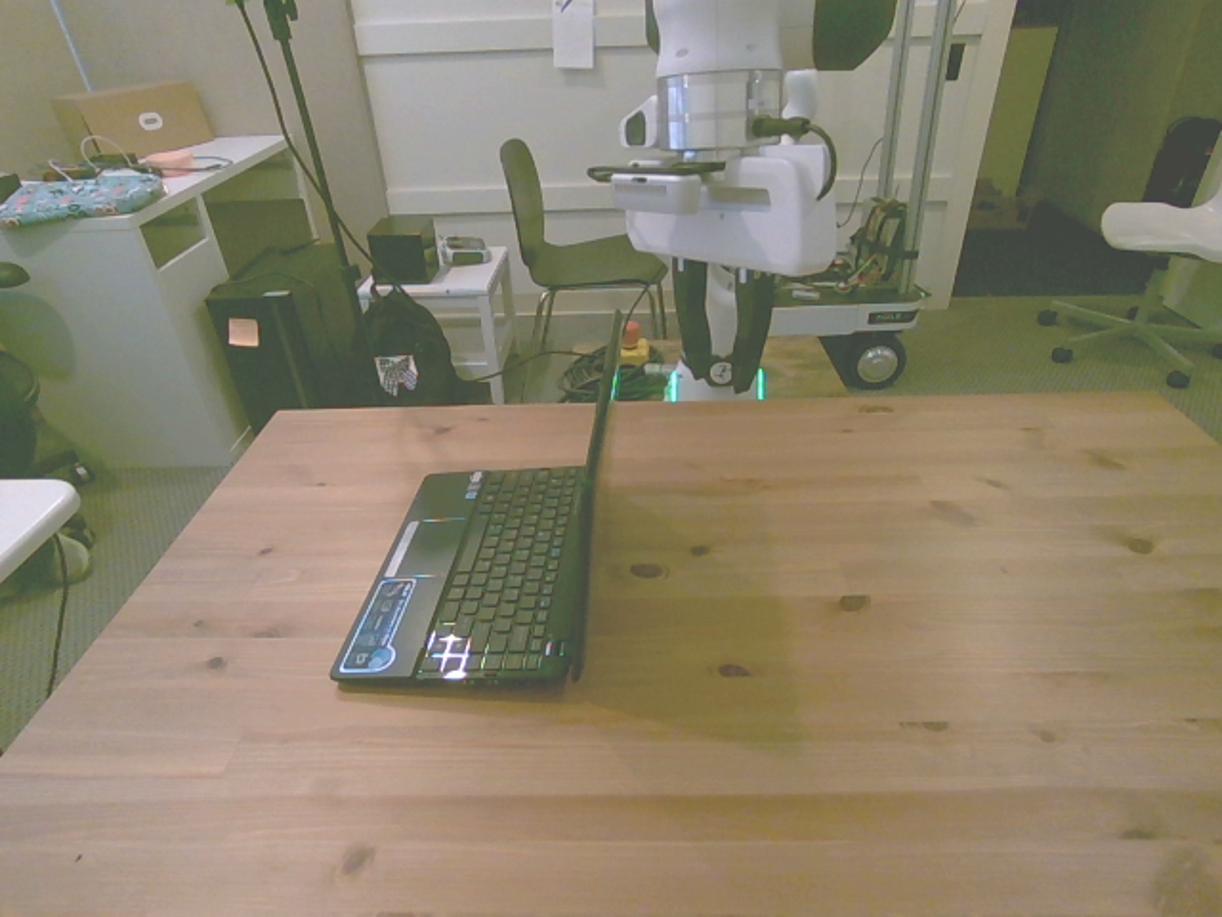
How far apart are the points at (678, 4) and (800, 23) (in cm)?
11.3
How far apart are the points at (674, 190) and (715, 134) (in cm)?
7.7
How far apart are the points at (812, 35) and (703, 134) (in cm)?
13.1
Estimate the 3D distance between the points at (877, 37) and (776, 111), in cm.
11.7
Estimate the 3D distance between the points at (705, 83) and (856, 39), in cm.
13.9
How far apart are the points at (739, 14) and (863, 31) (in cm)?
12.0
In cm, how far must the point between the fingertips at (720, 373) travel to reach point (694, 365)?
2.8
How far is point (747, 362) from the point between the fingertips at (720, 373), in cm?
4.3
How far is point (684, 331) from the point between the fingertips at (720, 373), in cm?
4.6
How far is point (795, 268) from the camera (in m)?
0.48
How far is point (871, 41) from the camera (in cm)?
54.3
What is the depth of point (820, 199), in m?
0.47
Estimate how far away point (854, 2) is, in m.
0.52
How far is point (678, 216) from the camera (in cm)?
56.7
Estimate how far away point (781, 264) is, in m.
0.49
